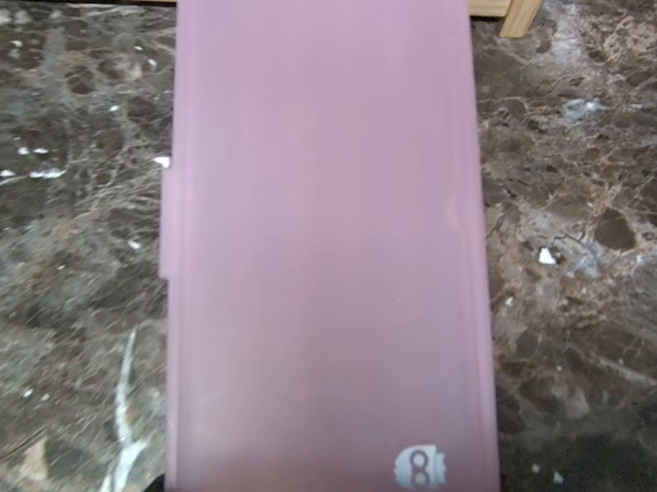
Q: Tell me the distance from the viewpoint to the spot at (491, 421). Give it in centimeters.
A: Around 7.6cm.
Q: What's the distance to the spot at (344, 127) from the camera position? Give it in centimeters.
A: I'd estimate 9.9cm.
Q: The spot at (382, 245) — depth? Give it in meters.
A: 0.092m from the camera.
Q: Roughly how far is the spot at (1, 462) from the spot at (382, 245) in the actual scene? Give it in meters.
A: Around 0.181m.
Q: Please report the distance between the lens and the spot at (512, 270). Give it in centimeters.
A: I'd estimate 15.5cm.
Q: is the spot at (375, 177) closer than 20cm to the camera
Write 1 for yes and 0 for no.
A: 1
